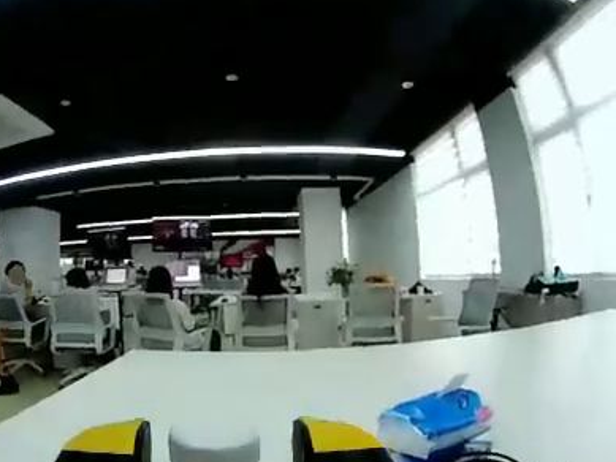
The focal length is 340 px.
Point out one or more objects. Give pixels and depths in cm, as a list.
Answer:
- packet [437, 420]: 33.6 cm

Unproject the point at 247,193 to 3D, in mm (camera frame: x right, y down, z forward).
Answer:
(-1127, -712, 6249)

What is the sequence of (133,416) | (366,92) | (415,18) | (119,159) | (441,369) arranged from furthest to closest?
1. (119,159)
2. (366,92)
3. (415,18)
4. (441,369)
5. (133,416)

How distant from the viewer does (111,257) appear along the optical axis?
3.88 metres

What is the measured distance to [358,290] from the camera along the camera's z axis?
3.29m

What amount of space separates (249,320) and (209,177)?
140.75 inches

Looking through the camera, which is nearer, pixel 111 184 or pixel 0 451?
pixel 0 451

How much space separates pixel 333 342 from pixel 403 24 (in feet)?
10.18

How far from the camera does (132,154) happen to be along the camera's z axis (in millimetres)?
4357

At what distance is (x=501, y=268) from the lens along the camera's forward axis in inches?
121.80

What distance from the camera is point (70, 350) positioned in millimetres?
2580

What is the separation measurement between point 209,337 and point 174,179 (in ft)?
11.53

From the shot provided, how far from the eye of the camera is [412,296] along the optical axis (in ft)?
11.31

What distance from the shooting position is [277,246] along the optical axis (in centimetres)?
586.8

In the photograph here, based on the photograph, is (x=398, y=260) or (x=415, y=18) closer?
(x=415, y=18)

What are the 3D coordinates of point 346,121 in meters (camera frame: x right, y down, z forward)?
(0.578, -1.529, 4.493)

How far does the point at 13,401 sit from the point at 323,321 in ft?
10.42

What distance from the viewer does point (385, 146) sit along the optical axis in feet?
17.44
